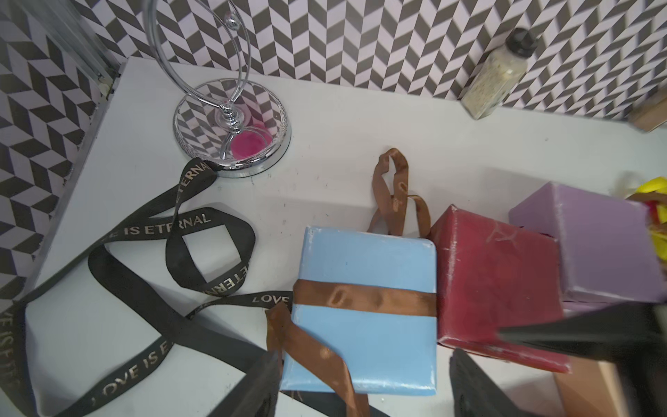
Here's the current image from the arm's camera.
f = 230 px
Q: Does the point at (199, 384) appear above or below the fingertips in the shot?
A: In the shot, the point at (199, 384) is below the fingertips.
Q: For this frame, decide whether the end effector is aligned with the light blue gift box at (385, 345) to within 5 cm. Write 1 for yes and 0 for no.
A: 0
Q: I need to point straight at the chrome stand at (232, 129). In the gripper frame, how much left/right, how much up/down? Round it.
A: To center the chrome stand at (232, 129) on the tool axis, the gripper moves 16 cm left and 4 cm up.
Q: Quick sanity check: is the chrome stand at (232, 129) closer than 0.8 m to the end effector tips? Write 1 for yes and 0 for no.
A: 1
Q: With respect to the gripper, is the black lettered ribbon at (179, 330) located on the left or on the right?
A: That's left.
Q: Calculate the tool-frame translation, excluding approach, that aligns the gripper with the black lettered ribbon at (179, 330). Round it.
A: It's 18 cm left and 12 cm down in the gripper's frame.
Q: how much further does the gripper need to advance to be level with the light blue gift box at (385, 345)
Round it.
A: Looks like 8 cm.
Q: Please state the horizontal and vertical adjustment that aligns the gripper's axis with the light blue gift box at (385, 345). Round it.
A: The in-plane displacement from the gripper axis to the light blue gift box at (385, 345) amounts to 4 cm right and 10 cm down.
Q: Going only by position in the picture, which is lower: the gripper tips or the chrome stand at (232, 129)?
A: The gripper tips are lower in the picture.
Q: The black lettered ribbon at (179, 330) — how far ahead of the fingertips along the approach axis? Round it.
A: The black lettered ribbon at (179, 330): 11 cm.
